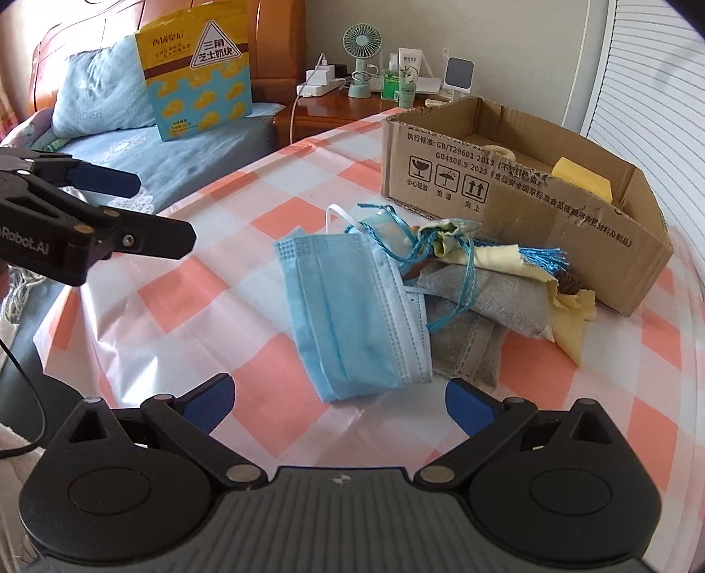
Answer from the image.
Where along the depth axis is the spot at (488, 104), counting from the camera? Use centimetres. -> approximately 35.9 cm
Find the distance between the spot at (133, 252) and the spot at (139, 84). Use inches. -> approximately 35.7 in
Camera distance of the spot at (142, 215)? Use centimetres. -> approximately 11.8 cm
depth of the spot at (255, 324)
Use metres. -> approximately 0.199 m
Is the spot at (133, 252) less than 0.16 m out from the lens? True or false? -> true
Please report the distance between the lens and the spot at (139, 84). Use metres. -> approximately 0.630 m
